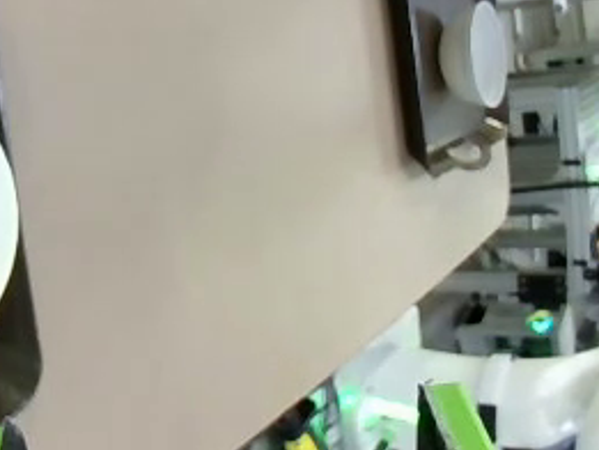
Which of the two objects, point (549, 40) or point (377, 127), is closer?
point (377, 127)

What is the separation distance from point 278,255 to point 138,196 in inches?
6.45

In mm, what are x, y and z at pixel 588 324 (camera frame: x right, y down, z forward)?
(1031, 369, 2843)

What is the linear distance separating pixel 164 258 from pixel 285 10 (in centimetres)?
23.8

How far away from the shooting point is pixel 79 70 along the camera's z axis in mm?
470

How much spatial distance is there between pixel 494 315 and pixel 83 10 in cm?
281.9

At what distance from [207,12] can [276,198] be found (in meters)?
0.159

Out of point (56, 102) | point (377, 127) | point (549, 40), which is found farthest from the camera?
point (549, 40)

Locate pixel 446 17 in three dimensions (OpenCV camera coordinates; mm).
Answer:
(171, -230, 915)

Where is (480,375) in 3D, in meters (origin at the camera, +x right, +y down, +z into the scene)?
(0.235, 0.194, 1.047)

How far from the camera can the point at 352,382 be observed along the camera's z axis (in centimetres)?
106.2

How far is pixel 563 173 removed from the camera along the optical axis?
2.355m

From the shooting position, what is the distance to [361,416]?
1050 millimetres

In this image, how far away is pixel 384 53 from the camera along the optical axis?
823mm

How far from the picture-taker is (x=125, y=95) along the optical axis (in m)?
0.504

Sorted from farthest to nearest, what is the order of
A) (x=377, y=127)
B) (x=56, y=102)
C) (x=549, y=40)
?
(x=549, y=40)
(x=377, y=127)
(x=56, y=102)

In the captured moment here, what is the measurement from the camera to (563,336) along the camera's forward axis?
9.554ft

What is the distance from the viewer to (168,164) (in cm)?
54.4

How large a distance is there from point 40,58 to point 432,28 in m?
0.538

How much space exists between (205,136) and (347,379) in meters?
0.563

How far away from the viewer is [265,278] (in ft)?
2.094

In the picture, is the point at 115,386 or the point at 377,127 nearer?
the point at 115,386
